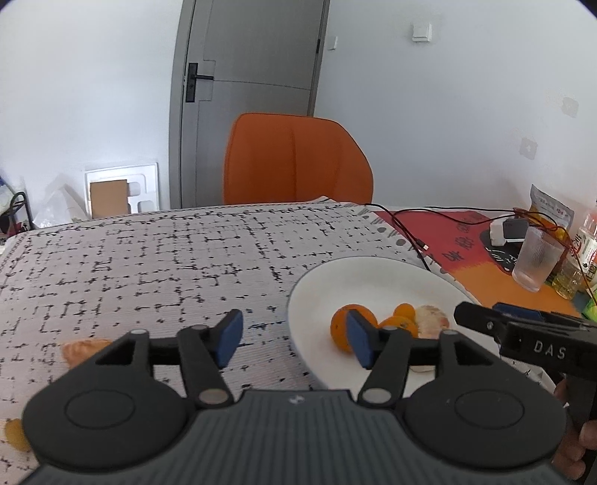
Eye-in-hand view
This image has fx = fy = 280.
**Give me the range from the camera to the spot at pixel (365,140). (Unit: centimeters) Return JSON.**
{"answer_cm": 125.0}

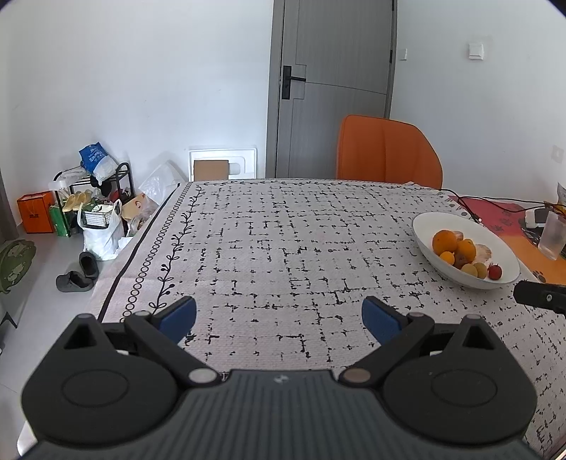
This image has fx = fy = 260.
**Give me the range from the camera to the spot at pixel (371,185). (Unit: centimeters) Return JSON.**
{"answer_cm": 62.0}

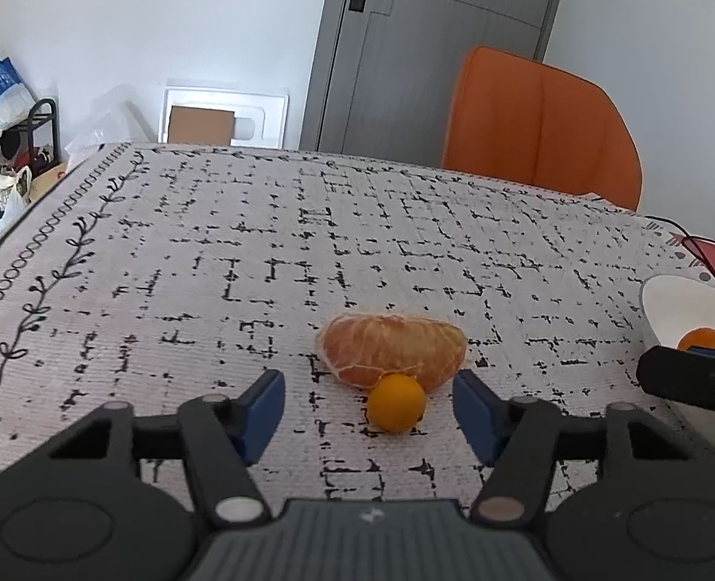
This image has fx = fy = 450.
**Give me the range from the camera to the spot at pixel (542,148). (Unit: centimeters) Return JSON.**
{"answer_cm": 77.1}

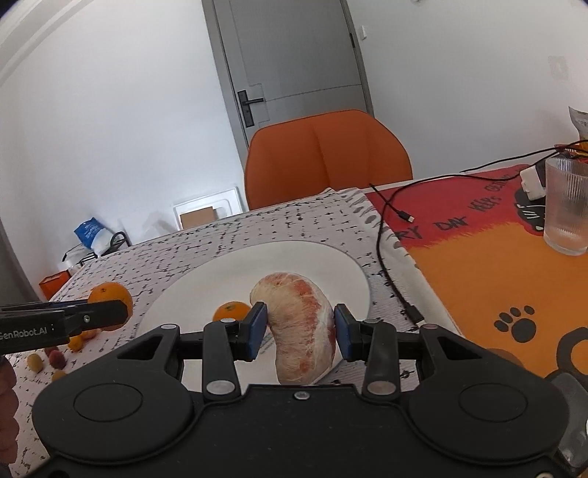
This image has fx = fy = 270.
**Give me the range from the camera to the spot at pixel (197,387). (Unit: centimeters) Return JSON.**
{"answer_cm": 16.3}

